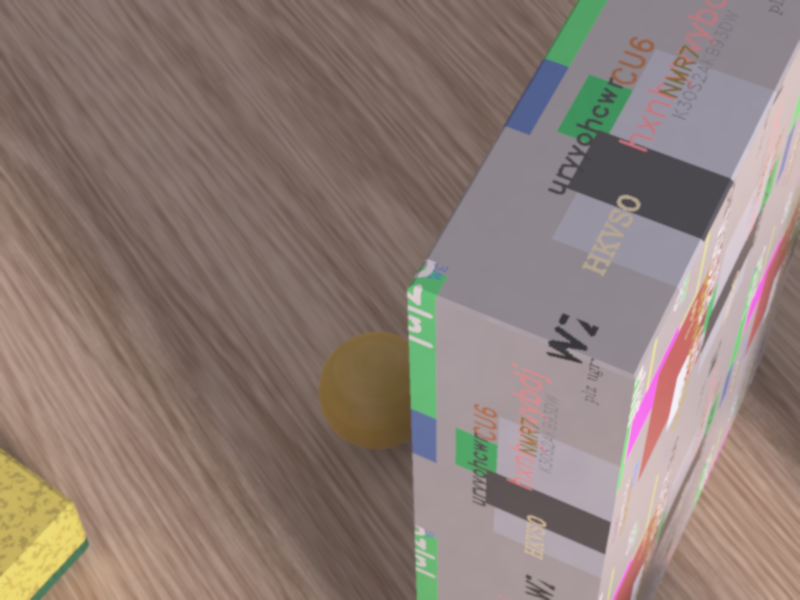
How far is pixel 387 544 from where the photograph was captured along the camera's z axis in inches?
25.56

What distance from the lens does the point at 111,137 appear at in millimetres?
753

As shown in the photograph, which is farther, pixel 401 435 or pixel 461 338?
pixel 401 435

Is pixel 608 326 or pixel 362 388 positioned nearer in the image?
pixel 608 326

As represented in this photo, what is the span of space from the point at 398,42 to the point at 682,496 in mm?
274

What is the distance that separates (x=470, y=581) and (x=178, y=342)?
0.779ft

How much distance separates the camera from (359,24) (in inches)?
30.89

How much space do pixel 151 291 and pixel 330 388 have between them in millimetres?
104

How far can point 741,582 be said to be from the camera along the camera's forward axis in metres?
0.638

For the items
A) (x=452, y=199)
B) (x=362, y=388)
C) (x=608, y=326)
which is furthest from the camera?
(x=452, y=199)

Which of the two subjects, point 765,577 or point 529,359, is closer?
point 529,359

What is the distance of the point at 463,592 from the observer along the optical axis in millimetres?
502

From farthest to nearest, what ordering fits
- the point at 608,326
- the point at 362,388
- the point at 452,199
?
the point at 452,199 > the point at 362,388 > the point at 608,326

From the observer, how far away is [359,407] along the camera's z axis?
63.9cm

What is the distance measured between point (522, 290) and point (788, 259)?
26.6 centimetres

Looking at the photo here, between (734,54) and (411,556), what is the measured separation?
28.2 centimetres

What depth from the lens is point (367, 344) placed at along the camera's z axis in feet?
2.122

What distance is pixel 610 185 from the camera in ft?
1.307

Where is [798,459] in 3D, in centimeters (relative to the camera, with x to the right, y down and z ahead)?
(14.6, 5.9, 66.4)

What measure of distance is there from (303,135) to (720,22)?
348mm

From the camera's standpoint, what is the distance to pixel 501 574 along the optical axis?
1.575 feet

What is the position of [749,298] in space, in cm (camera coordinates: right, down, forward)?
(10.5, 0.0, 54.3)

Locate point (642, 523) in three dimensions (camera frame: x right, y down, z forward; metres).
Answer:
(0.067, 0.062, 0.499)
